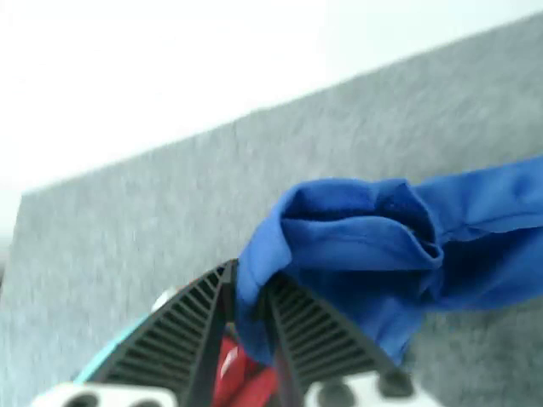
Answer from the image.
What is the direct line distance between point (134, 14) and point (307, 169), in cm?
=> Estimated: 23.6 cm.
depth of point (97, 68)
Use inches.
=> Estimated at 16.7 in.
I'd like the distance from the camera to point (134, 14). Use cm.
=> Somewhere near 38.2 cm.
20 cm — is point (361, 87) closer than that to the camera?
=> no
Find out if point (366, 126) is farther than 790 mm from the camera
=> no
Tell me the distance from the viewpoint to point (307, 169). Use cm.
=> About 42.9 cm.
